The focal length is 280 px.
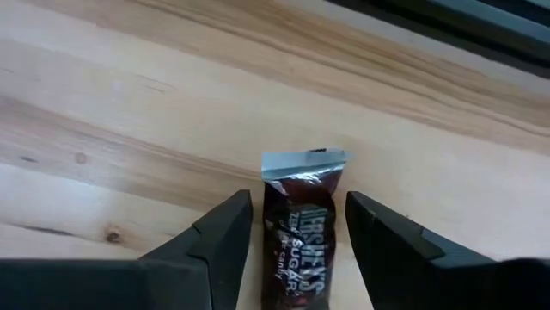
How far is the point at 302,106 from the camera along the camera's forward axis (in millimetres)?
107

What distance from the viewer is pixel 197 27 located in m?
0.100

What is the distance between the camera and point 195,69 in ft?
0.331

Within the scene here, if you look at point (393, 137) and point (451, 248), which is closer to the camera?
point (451, 248)

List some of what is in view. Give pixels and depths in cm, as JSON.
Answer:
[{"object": "dark bar", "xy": [299, 226], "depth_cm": 9.6}]

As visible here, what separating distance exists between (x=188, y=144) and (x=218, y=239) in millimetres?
46

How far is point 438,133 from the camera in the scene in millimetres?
116

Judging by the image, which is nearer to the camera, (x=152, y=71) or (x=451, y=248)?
(x=451, y=248)

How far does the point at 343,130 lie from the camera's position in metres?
0.110

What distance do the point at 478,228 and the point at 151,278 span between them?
0.135 meters

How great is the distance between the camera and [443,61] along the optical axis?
0.115 meters

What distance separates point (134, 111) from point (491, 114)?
145 mm

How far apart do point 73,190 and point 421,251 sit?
109 millimetres

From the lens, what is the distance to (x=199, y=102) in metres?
0.101

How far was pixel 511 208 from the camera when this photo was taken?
122mm

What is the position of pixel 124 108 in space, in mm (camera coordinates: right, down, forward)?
(-54, -17, 98)

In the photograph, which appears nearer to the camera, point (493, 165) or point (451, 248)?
point (451, 248)

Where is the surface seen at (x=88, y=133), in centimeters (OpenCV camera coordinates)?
(-6.6, -0.8, 9.6)
